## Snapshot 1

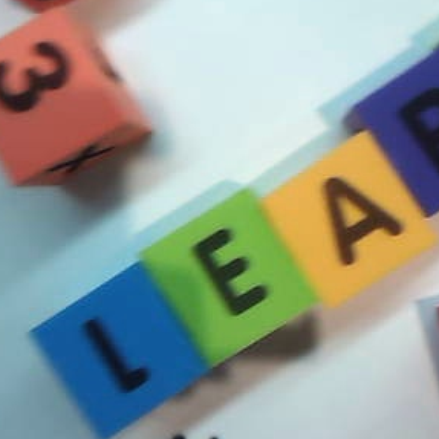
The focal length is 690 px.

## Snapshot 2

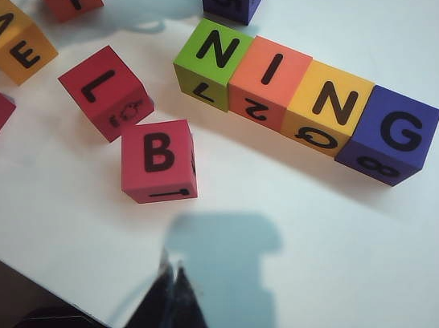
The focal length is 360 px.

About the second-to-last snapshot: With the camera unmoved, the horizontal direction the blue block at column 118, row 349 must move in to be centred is right.
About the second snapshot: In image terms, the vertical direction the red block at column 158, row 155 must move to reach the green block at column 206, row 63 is up.
